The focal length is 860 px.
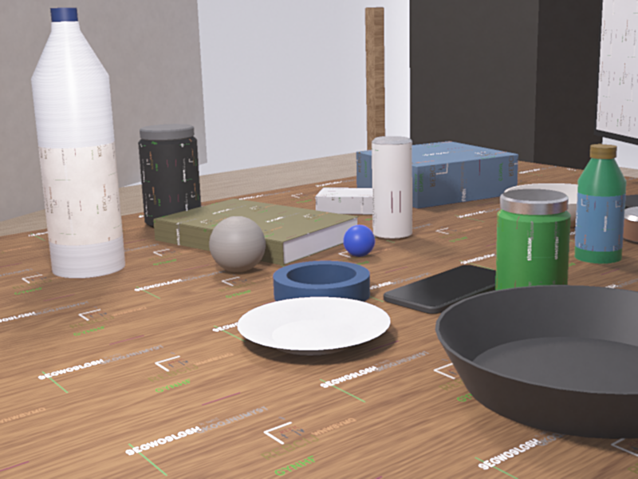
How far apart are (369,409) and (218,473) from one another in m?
0.139

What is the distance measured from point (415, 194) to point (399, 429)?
74.6 centimetres

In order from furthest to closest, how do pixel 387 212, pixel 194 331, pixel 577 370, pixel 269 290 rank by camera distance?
pixel 387 212, pixel 269 290, pixel 194 331, pixel 577 370

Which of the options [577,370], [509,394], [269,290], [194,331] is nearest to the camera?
[509,394]

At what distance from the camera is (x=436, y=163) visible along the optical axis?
1348 millimetres

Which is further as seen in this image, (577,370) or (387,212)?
(387,212)

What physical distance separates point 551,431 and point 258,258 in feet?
1.566

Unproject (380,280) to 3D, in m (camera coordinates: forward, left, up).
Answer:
(0.985, -0.070, -0.047)

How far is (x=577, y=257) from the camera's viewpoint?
1043 millimetres

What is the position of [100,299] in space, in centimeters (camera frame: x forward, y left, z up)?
(94.6, 24.0, -6.6)

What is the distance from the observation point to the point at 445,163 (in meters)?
1.347

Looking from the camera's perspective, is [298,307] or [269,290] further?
[269,290]

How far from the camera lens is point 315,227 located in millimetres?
1117

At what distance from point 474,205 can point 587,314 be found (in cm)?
57.7

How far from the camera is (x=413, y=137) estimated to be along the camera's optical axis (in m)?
2.956

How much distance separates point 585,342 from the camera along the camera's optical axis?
774mm

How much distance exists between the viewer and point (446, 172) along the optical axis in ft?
4.432

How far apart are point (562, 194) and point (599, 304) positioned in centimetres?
12.9

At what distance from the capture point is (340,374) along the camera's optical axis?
2.398 feet

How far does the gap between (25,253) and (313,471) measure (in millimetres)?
704

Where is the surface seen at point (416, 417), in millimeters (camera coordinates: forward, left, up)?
(647, -73, -133)

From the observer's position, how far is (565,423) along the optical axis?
60.6 cm

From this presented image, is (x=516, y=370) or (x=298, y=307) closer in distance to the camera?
(x=516, y=370)
